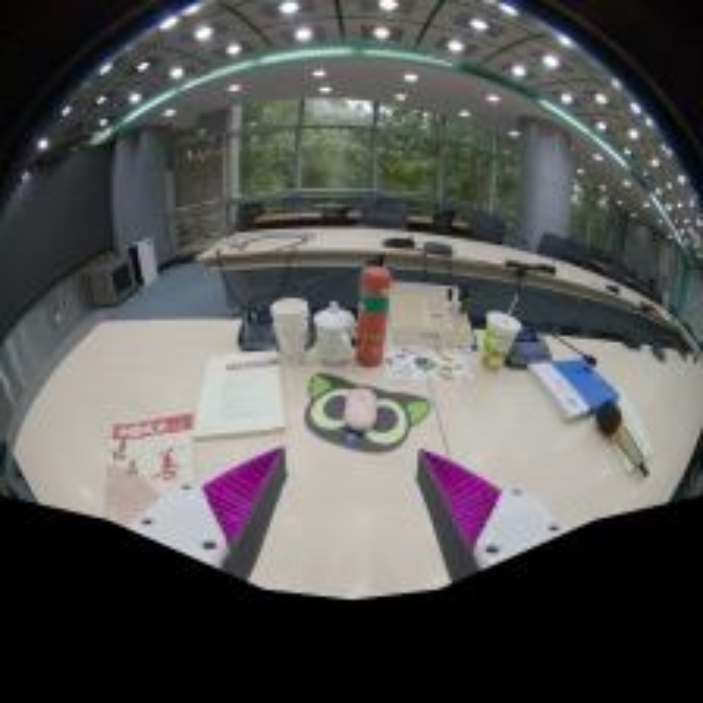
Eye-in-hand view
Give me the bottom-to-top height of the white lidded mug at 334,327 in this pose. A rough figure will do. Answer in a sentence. The white lidded mug at 334,327 rises 5 in from the table.
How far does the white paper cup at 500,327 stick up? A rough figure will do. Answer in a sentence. The white paper cup at 500,327 rises 5 in from the table.
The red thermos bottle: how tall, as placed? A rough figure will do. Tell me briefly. The red thermos bottle stands 9 in high.
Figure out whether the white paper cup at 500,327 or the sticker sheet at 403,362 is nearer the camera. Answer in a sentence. Looking at the sticker sheet at 403,362 and the white paper cup at 500,327, what sits nearer the lens is the white paper cup.
